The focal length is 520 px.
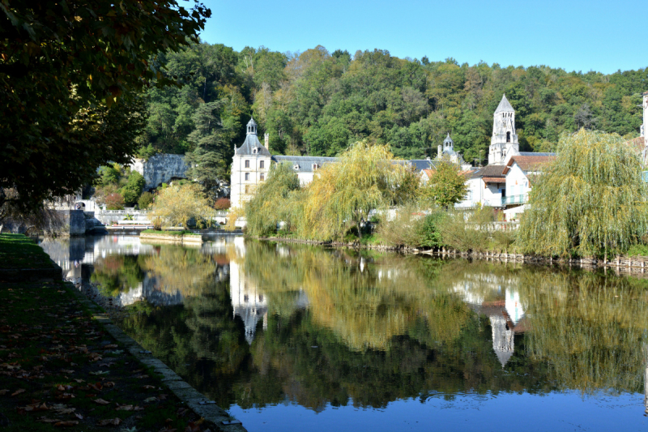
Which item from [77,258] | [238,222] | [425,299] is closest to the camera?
[425,299]

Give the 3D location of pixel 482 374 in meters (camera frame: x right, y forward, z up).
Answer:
(2.58, 8.52, -2.58)

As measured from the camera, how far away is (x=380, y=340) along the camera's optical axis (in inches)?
420

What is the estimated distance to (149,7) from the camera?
4977 millimetres

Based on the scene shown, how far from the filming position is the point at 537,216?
86.0 feet

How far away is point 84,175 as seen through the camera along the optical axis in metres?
13.0

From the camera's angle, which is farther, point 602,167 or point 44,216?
point 44,216

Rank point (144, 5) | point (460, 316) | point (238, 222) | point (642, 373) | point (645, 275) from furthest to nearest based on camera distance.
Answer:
point (238, 222) → point (645, 275) → point (460, 316) → point (642, 373) → point (144, 5)

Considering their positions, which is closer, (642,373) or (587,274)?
(642,373)

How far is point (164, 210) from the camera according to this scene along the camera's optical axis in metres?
55.1

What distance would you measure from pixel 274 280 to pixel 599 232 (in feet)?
50.5

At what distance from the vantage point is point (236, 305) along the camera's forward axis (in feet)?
48.2

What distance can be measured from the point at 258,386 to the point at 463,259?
2398 centimetres

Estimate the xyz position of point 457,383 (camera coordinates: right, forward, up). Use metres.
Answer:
(2.04, 8.00, -2.57)

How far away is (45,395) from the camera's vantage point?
5.64 m

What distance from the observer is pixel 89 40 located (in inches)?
185

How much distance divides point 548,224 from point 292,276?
43.0ft

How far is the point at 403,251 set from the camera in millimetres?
36094

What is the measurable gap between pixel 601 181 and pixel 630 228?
8.48 feet

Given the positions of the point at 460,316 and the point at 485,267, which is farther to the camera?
the point at 485,267

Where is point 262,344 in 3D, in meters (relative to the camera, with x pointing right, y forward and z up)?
(-1.21, 10.23, -2.52)

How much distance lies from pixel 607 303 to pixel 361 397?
10704 millimetres

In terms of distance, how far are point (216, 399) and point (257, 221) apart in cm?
4671
